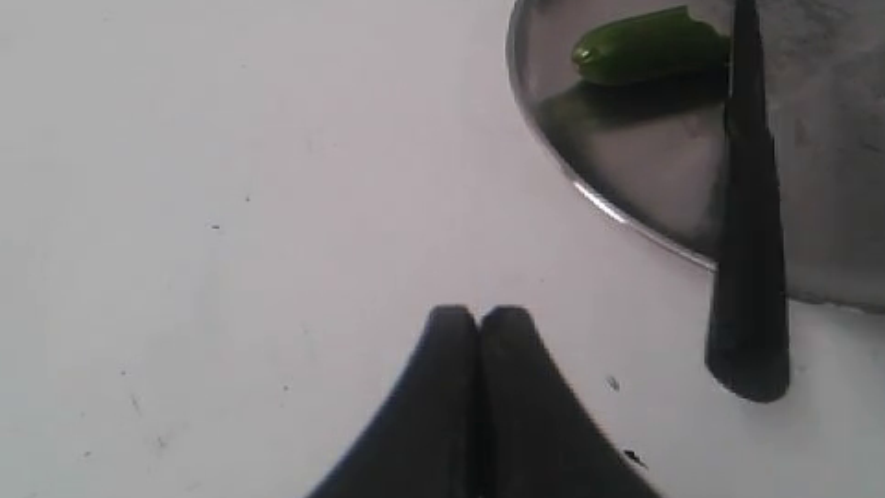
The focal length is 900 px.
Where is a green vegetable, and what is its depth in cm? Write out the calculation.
Location: (664, 43)
Edge pixels: (572, 58), (717, 35)
Size in the image = √((717 - 572)² + (58 - 35)²) = 147 px
Actual size ≈ 5.8 cm
Depth = focal length · actual size / size in the image = 900 · 5.8 / 147 = 35.5 cm
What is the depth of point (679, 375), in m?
0.257
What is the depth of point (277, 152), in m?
0.339
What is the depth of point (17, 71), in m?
0.389
